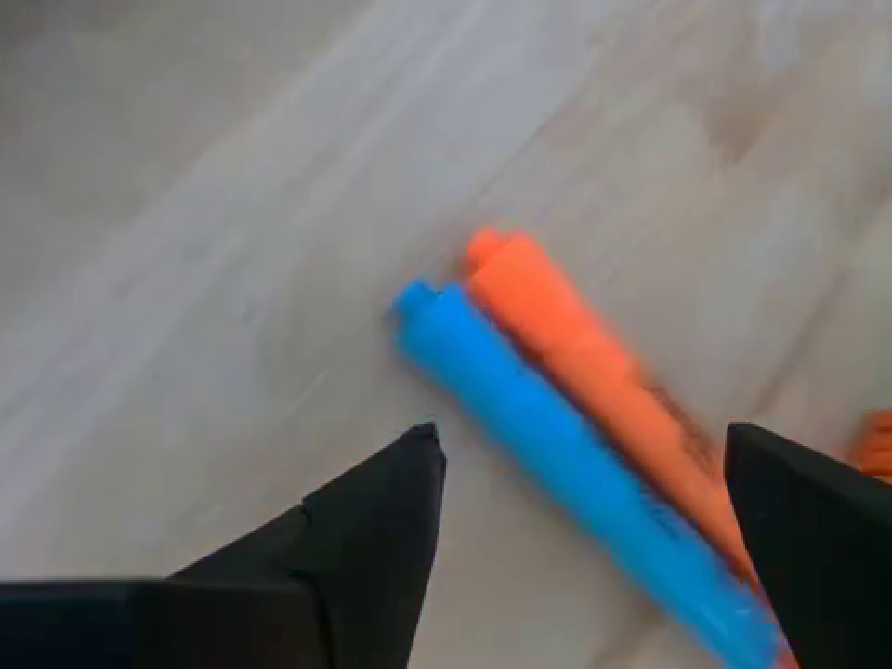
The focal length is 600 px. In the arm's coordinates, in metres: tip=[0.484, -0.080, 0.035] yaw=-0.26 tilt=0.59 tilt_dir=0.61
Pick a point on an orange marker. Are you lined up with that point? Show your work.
Orange marker: at (517, 287)
Spot straight below the gripper: (535, 438)
Error right in the image ~ -0.003 m
Error up in the image ~ 0.032 m
Image right, in the arm's axes = (cos(yaw), sin(yaw)) = (cos(-0.26), sin(-0.26)) = (0.966, -0.257)
Image up, in the arm's axes = (-sin(yaw), cos(yaw)) = (0.257, 0.966)
Move = error right * image right + error up * image up = -0.003 * (0.966, -0.257) + 0.032 * (0.257, 0.966) = (0.005, 0.032) m
New position = tip + move = (0.484, -0.080) + (0.005, 0.032) = (0.489, -0.048) m
Distance to move = sqrt(0.005**2 + 0.032**2) = 0.032 m
Lined up (within 0.02 m)? 0.032 >= 0.02, so no
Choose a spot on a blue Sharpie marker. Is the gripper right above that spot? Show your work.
Blue Sharpie marker: at (448, 337)
Spot straight below the gripper: (535, 438)
Error right in the image ~ -0.018 m
Error up in the image ~ 0.021 m
Image right, in the arm's axes = (cos(yaw), sin(yaw)) = (cos(-0.26), sin(-0.26)) = (0.966, -0.257)
Image up, in the arm's axes = (-sin(yaw), cos(yaw)) = (0.257, 0.966)
Move = error right * image right + error up * image up = -0.018 * (0.966, -0.257) + 0.021 * (0.257, 0.966) = (-0.012, 0.025) m
New position = tip + move = (0.484, -0.080) + (-0.012, 0.025) = (0.472, -0.055) m
Distance to move = sqrt((-0.012)**2 + 0.025**2) = 0.028 m
Lined up (within 0.02 m)? 0.028 >= 0.02, so no
